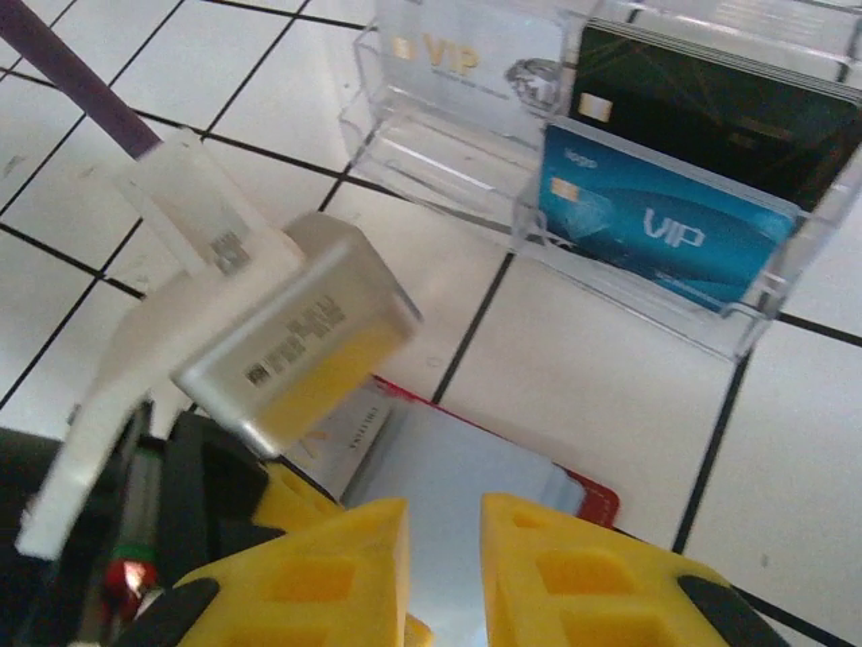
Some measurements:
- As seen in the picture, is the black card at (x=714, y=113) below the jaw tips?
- No.
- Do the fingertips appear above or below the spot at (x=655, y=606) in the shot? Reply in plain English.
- The fingertips appear above the spot at (x=655, y=606) in the shot.
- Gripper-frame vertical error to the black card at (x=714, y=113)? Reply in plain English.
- For the arm to point straight at the black card at (x=714, y=113), its up/down shift in the gripper frame is 5.9 centimeters up.
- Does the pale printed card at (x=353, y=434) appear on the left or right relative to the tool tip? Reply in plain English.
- The pale printed card at (x=353, y=434) lies to the gripper's left.
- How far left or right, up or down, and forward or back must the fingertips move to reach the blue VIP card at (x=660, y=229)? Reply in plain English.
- The TCP reaches the blue VIP card at (x=660, y=229) after a tool-frame translation of 8.0 centimeters to the right, 2.0 centimeters up and 11.8 centimeters forward.
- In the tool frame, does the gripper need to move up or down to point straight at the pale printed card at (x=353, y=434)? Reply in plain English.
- In the gripper's own frame, the vertical direction toward the pale printed card at (x=353, y=434) is down.
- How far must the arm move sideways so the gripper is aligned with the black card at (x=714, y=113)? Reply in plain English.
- Compared with the fingertips, the black card at (x=714, y=113) sits off to the side by 8.7 centimeters to the right.
